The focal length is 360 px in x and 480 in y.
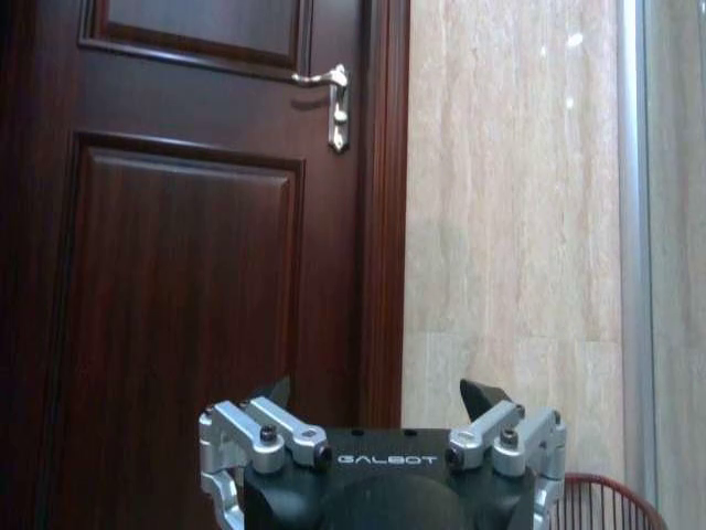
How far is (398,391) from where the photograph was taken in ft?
2.14

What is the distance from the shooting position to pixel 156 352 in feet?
2.30

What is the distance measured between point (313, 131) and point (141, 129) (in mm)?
342

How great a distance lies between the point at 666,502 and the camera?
29.48 inches

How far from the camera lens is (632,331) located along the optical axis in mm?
750

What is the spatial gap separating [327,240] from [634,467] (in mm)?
724

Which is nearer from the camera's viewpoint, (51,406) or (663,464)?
(51,406)

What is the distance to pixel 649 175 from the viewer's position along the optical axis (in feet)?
2.50

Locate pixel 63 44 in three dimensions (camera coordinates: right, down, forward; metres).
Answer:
(-0.573, -0.327, 0.686)

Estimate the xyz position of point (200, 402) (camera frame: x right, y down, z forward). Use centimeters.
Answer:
(-31.8, 19.8, 71.2)

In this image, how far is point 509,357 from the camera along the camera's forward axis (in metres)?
0.72

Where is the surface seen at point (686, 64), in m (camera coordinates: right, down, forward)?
(0.757, -0.357, 0.825)

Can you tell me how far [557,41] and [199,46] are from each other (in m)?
0.78

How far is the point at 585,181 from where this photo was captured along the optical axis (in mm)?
780

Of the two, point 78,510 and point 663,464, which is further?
point 663,464

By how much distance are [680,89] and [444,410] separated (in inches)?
30.72

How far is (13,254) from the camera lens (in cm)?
65.2

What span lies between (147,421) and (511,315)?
0.74 m

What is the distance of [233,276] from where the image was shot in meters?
0.73

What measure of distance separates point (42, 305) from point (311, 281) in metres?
0.50
